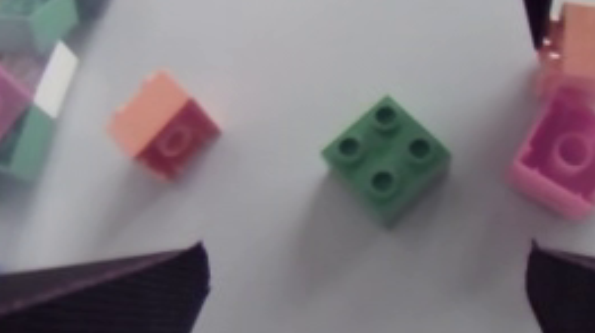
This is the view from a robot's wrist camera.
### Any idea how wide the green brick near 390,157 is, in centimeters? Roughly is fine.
3 cm

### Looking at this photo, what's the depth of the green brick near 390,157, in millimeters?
166 mm

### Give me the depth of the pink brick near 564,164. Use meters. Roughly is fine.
0.16 m

